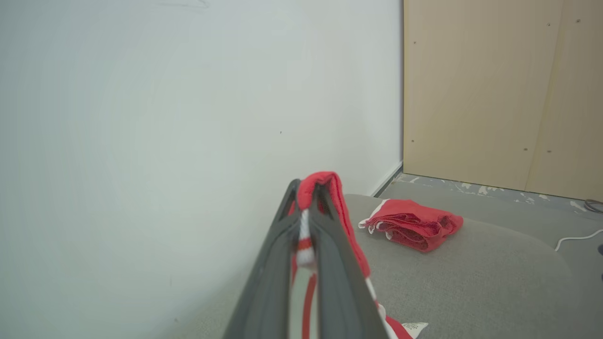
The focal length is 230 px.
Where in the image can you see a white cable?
(577, 236)

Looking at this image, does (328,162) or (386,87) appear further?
(386,87)

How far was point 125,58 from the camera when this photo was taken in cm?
37.8

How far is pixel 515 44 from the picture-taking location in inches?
33.91

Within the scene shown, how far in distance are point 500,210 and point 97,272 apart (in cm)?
136.2

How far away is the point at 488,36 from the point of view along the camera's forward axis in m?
0.904

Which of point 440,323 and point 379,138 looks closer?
point 440,323

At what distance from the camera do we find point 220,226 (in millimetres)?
546

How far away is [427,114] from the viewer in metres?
1.192

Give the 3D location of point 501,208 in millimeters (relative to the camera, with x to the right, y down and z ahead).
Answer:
(885, 131, 977)

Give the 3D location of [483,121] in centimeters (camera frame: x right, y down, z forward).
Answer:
(85.6, -27.4, 104.0)

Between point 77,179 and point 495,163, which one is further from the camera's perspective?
point 495,163

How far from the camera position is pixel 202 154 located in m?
0.497

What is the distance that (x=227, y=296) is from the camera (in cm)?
43.6

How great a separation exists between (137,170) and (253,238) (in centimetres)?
32.8

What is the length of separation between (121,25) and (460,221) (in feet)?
2.411

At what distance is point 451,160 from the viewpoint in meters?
1.205

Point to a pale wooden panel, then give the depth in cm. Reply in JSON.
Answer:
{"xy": [499, 94], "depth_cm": 96.1}

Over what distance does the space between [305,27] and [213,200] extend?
0.565m
